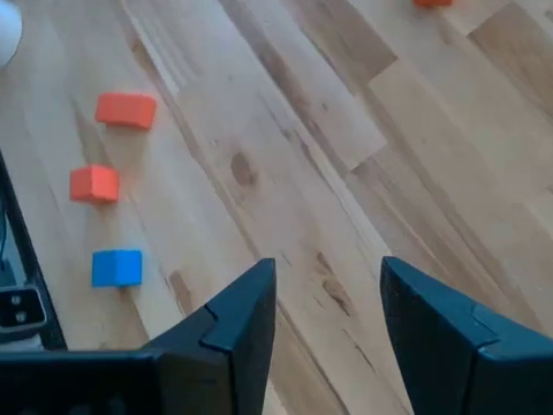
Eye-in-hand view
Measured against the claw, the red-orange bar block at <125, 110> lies left.
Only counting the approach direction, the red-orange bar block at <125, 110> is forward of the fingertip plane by 27.7 cm.
